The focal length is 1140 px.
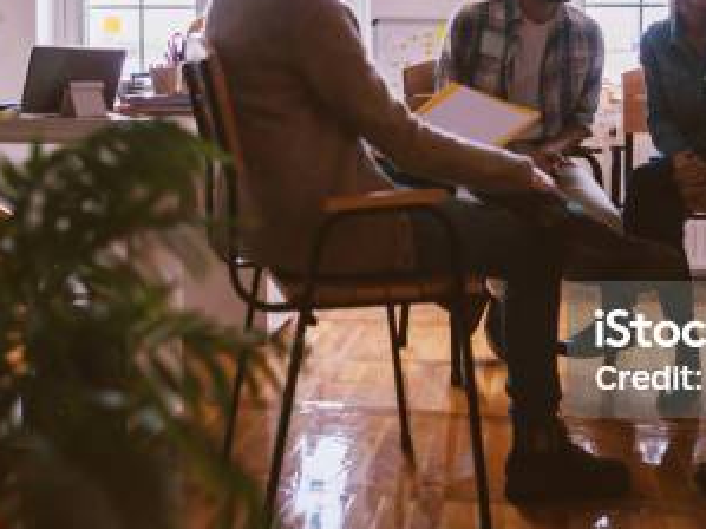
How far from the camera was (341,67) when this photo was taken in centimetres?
184

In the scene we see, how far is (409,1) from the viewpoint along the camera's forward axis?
4.92 meters

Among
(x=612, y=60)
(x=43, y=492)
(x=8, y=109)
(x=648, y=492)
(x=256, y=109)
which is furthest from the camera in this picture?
(x=612, y=60)

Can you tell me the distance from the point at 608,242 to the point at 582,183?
0.69 ft

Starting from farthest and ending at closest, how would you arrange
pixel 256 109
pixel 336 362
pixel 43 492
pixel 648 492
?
1. pixel 336 362
2. pixel 648 492
3. pixel 256 109
4. pixel 43 492

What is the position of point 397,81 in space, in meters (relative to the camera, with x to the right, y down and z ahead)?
(0.20, -0.80, 4.92)

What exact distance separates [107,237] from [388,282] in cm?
91

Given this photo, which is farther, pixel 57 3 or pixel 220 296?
pixel 57 3

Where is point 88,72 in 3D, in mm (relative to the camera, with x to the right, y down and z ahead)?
(-622, -456, 2713)

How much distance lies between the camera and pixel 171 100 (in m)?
2.80

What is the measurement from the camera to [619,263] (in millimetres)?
2630

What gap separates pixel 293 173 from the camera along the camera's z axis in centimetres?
190

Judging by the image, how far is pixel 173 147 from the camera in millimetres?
1079

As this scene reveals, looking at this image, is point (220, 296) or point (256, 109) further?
point (220, 296)

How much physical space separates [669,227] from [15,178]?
224cm

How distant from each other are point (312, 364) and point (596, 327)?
2.73ft

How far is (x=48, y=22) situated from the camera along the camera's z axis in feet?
17.5

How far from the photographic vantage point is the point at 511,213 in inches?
81.0

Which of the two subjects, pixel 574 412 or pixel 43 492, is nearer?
pixel 43 492

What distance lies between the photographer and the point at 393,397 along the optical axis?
298 cm

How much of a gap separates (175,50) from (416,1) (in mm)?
1862

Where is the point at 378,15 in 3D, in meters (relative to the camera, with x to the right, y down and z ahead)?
(0.11, -1.10, 4.95)

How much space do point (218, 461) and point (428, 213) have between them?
1132 millimetres
